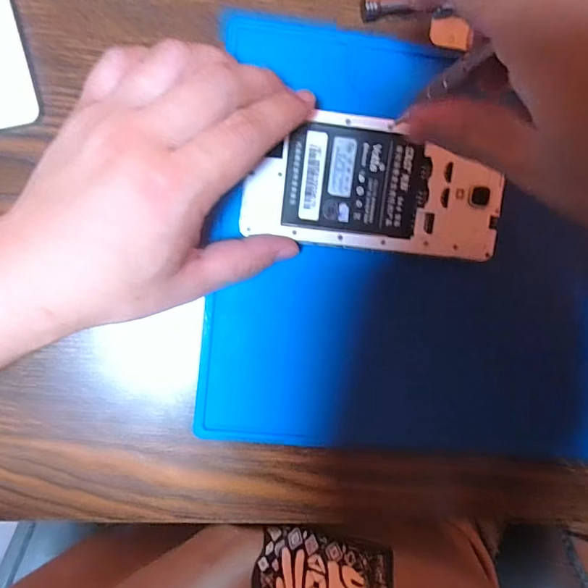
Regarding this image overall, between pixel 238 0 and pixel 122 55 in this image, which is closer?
pixel 122 55

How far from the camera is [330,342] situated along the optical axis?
261 millimetres

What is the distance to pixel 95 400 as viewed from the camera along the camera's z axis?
25.0 centimetres

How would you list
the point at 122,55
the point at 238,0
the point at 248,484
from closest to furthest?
the point at 122,55 < the point at 238,0 < the point at 248,484

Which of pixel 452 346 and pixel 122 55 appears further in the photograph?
pixel 452 346

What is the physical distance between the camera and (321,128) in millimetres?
235

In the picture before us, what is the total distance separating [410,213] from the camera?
243mm

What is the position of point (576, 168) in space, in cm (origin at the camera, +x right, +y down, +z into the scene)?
(8.2, -3.7, 12.8)

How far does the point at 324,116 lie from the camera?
23.2 cm

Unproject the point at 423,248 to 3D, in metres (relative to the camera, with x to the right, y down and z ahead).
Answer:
(0.072, -0.025, 0.244)

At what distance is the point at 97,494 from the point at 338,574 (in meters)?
0.15

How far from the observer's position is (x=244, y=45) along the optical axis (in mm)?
232

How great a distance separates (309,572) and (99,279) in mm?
216

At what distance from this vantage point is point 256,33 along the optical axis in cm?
23.2

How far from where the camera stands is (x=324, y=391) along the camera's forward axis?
0.861ft

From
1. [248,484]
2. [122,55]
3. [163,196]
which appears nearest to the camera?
[163,196]

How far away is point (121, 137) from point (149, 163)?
0.02 metres

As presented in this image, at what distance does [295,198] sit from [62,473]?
0.668 ft

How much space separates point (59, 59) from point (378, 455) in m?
0.29

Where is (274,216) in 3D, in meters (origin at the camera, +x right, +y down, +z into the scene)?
(-0.010, -0.041, 0.235)

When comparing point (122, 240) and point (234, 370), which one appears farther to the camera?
point (234, 370)

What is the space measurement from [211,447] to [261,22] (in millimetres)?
236

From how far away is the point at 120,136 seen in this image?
180 mm
